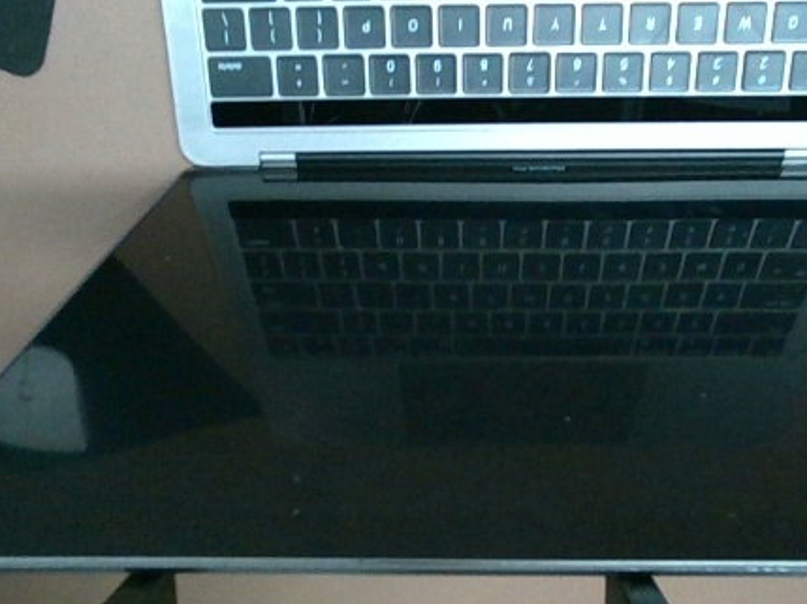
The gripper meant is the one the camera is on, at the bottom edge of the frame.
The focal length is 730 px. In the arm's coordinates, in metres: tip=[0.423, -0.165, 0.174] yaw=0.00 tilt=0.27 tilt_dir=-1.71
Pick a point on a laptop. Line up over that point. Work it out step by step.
Laptop: at (595, 10)
Going straight down, the gripper lands at: (431, 303)
Offset right in the image: about 0.068 m
Offset up in the image: about 0.123 m
Image right, in the arm's axes = (cos(yaw), sin(yaw)) = (cos(0.00), sin(0.00)) = (1.000, 0.000)
Image up, in the arm's axes = (-sin(yaw), cos(yaw)) = (0.000, 1.000)
Move = offset right * image right + offset up * image up = 0.068 * (1.000, 0.000) + 0.123 * (0.000, 1.000) = (0.068, 0.123) m
Goal = tip + move = (0.423, -0.165) + (0.068, 0.123) = (0.491, -0.042) m
Length of the move = sqrt(0.068^2 + 0.123^2) = 0.141 m
Lined up before the move (within 0.02 m)? 0.141 >= 0.02, so no
